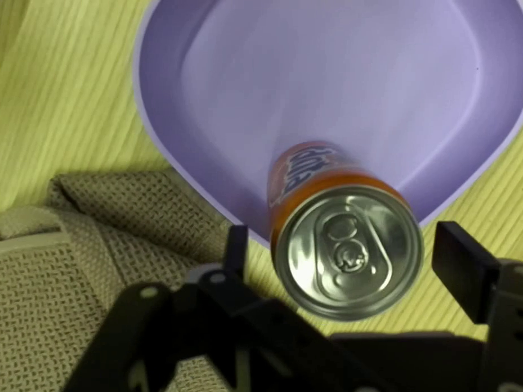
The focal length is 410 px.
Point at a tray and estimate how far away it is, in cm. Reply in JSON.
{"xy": [335, 68], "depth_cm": 23.9}
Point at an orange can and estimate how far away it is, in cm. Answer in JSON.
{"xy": [347, 237], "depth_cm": 15.7}
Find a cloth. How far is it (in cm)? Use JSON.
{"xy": [14, 303], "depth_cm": 24.6}
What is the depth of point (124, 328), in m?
0.10
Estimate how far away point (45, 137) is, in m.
0.24
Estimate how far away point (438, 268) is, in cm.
16.2
